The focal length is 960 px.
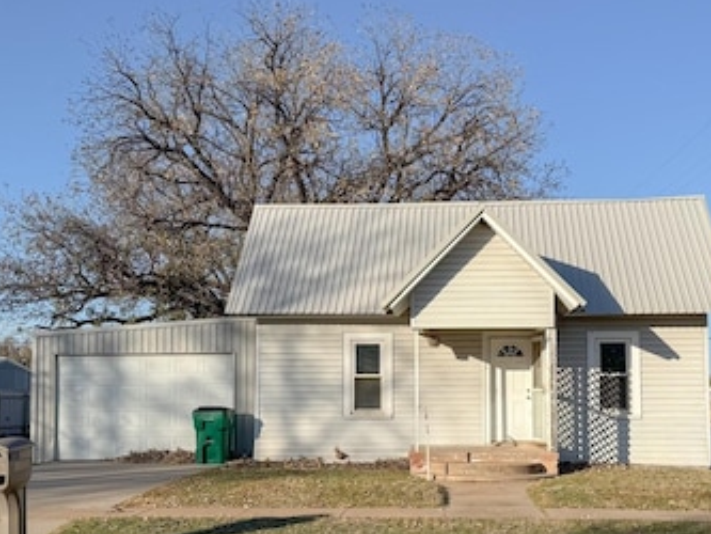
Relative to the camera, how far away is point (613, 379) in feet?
60.1

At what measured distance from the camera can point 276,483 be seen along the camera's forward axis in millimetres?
14558

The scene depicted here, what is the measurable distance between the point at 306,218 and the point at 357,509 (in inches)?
428

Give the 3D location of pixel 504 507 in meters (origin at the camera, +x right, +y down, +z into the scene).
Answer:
(1.96, 3.15, 12.34)

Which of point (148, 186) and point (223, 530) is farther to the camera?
point (148, 186)

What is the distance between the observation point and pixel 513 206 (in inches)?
855

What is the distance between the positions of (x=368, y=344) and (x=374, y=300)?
2.98 ft

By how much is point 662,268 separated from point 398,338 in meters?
5.44

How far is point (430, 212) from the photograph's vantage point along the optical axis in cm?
2216

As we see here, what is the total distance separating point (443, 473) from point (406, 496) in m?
2.88

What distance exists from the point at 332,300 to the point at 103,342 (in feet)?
17.9

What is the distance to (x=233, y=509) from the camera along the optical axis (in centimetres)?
1203

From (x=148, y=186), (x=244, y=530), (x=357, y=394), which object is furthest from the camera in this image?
(x=148, y=186)

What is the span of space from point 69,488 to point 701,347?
38.5 ft

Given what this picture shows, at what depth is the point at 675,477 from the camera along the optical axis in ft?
51.0

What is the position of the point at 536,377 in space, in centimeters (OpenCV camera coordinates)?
(353, 214, 1846)

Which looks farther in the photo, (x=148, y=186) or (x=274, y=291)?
(x=148, y=186)

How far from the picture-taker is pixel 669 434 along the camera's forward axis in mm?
17977

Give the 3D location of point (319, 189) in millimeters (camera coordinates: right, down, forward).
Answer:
(-1189, -2553, 32335)

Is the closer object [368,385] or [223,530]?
[223,530]

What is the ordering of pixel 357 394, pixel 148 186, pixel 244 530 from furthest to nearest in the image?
pixel 148 186, pixel 357 394, pixel 244 530

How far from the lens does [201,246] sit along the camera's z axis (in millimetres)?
30144

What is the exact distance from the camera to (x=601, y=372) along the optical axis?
18.3 metres
